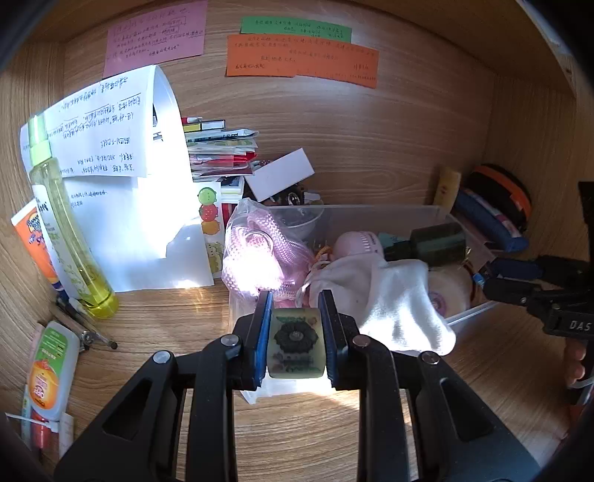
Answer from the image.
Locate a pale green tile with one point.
(294, 342)

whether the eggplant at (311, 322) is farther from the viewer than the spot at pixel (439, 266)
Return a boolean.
Can't see any eggplant.

